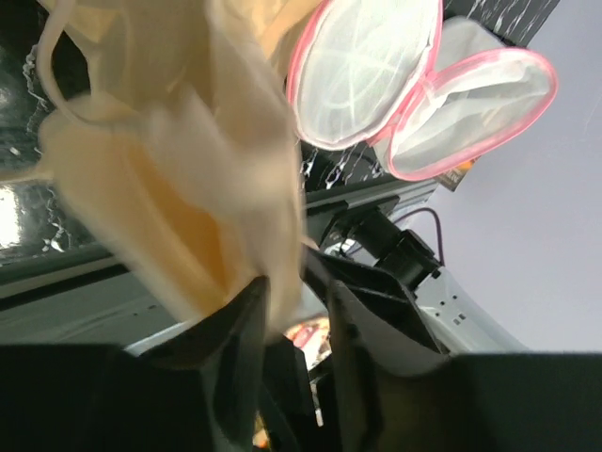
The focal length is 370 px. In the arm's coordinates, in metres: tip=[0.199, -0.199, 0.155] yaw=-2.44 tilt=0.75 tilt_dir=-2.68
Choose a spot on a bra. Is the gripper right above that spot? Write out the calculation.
Bra: at (169, 187)
Going straight down, the gripper lands at: (278, 257)
Error right in the image ≈ -0.018 m
Error up in the image ≈ 0.013 m
Image right, in the arm's axes = (cos(yaw), sin(yaw)) = (cos(-2.44), sin(-2.44)) = (-0.764, -0.645)
Image up, in the arm's axes = (-sin(yaw), cos(yaw)) = (0.645, -0.764)
Move = error right × image right + error up × image up = -0.018 × (-0.764, -0.645) + 0.013 × (0.645, -0.764) = (0.022, 0.002) m
Target = tip + move = (0.199, -0.199) + (0.022, 0.002) = (0.221, -0.197) m
Distance to move = √(0.022² + 0.002²) = 0.022 m
Lined up (within 0.02 m)? 0.022 ≥ 0.02, so no
